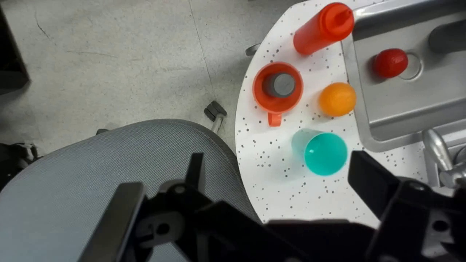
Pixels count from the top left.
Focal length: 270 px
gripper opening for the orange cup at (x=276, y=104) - 5.8 cm
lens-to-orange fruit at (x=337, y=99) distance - 31.2 cm
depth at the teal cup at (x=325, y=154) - 29.4 cm
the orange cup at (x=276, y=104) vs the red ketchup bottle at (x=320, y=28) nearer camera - the red ketchup bottle
